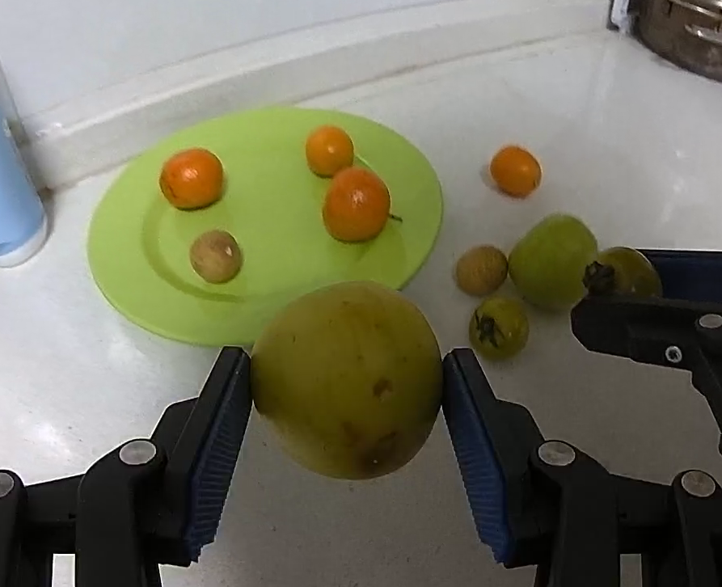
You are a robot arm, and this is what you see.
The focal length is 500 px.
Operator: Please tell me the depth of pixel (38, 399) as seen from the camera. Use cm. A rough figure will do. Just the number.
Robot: 22
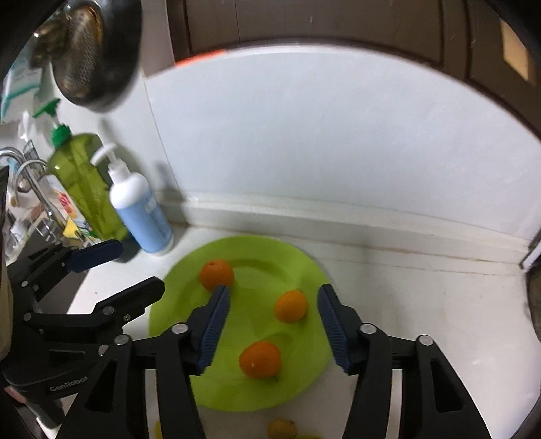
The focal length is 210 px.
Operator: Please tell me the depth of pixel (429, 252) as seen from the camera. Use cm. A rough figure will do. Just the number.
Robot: 26
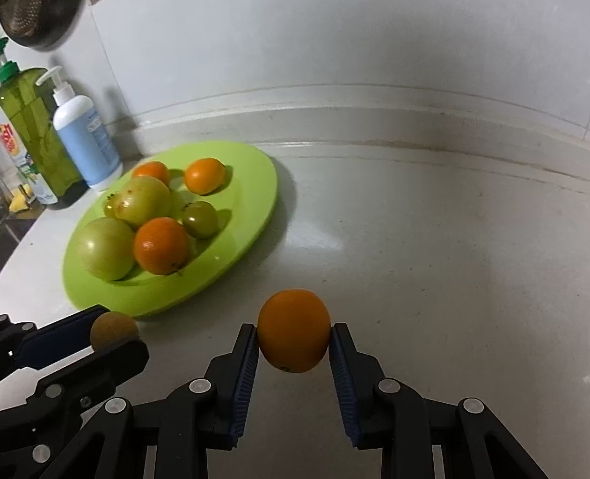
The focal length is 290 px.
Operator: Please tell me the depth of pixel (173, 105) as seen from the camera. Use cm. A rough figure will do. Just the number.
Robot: 31
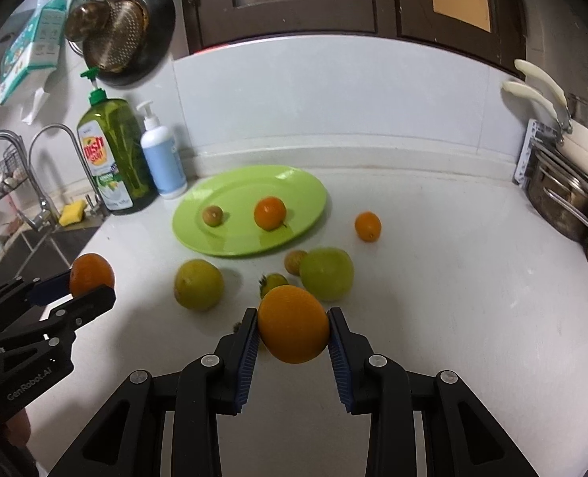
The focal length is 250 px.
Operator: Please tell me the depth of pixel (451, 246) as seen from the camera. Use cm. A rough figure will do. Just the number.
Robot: 26
